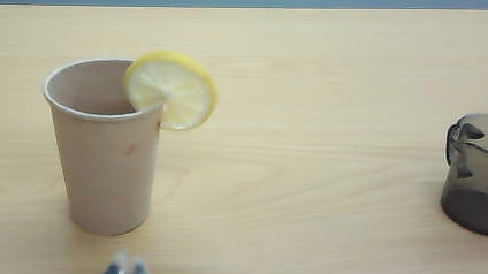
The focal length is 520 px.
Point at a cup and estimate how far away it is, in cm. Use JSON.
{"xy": [107, 139], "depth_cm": 28.7}
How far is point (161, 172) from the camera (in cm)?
39.2
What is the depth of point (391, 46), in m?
0.624
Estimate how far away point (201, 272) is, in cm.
30.8
